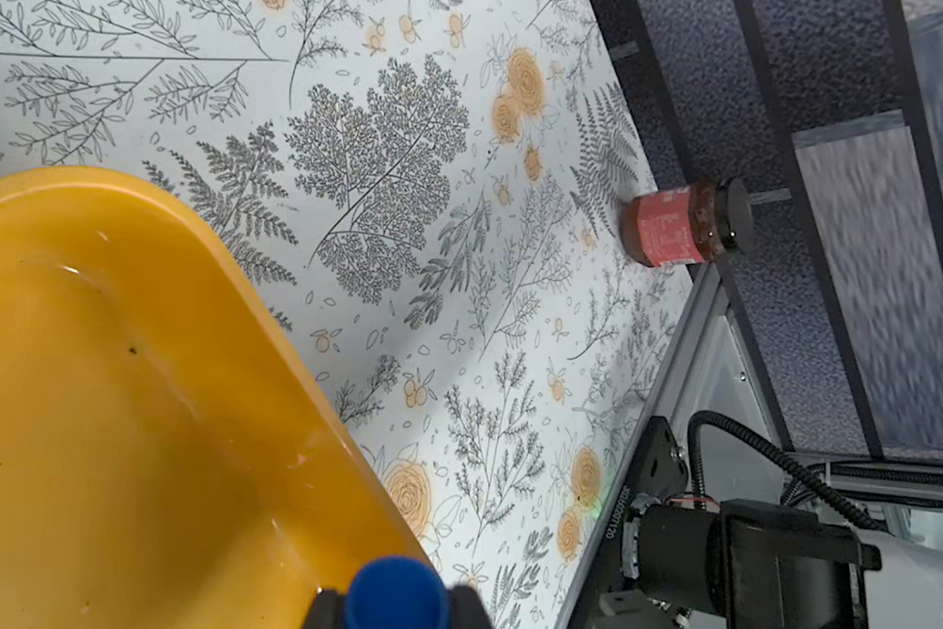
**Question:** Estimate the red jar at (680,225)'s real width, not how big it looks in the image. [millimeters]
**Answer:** Around 54 mm.

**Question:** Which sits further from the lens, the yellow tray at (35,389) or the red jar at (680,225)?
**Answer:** The red jar.

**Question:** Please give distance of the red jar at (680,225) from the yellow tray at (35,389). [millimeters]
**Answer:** Around 439 mm.

